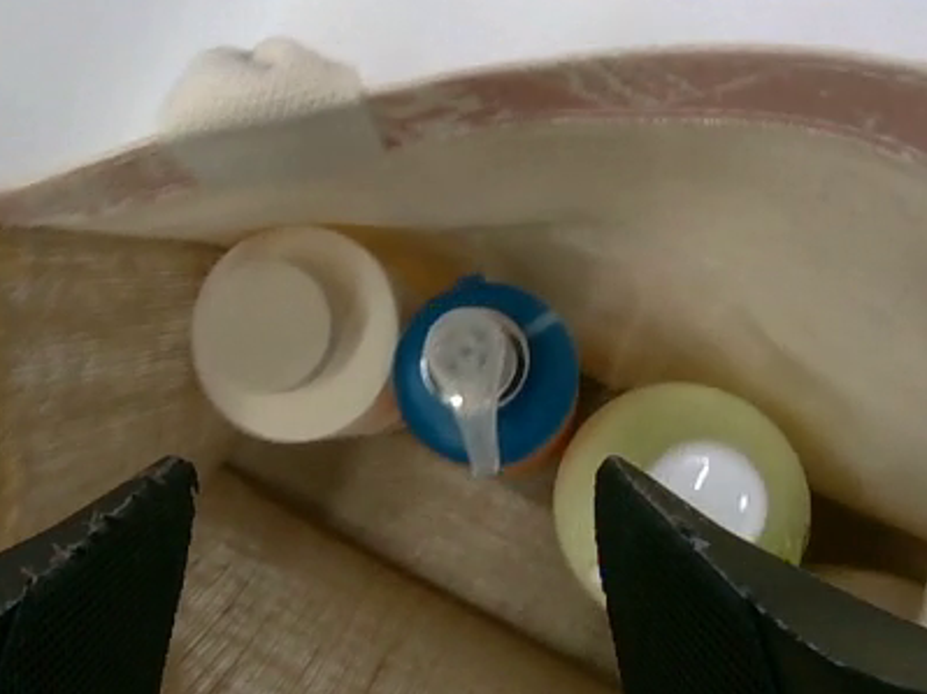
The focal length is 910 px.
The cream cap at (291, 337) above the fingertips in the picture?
Yes
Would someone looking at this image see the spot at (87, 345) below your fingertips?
No
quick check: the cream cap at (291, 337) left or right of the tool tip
Left
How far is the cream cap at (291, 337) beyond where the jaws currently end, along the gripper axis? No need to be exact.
10 centimetres
